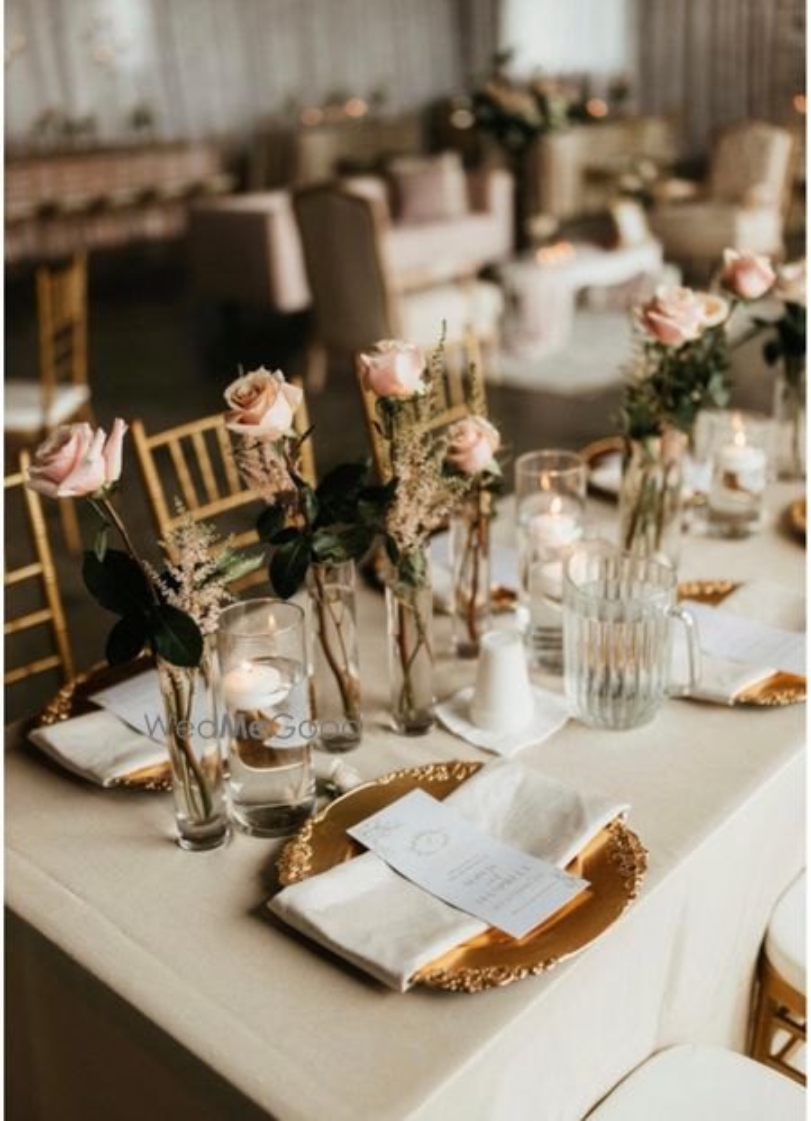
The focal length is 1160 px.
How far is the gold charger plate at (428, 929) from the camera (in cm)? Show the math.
Edges: (277, 871), (646, 871)
True size ≈ 38.1 cm
Size in pixels = 646 − 277 = 369 px
Distance = focal length × true size ÷ size in pixels = 1160 × 38.1 ÷ 369 = 119.8 cm
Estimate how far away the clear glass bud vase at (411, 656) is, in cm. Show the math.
Edges: (396, 570), (406, 735)
True size ≈ 20.9 cm
Size in pixels = √((406 − 396)² + (735 − 570)²) = 165 px
Distance = focal length × true size ÷ size in pixels = 1160 × 20.9 ÷ 165 = 146.9 cm
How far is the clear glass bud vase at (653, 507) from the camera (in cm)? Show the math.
Edges: (666, 429), (656, 559)
True size ≈ 20.9 cm
Size in pixels = √((666 − 656)² + (559 − 429)²) = 130 px
Distance = focal length × true size ÷ size in pixels = 1160 × 20.9 ÷ 130 = 186.5 cm
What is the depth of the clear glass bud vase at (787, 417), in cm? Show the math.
Edges: (783, 367), (783, 477)
True size ≈ 22.0 cm
Size in pixels = 477 − 367 = 110 px
Distance = focal length × true size ÷ size in pixels = 1160 × 22.0 ÷ 110 = 232.0 cm
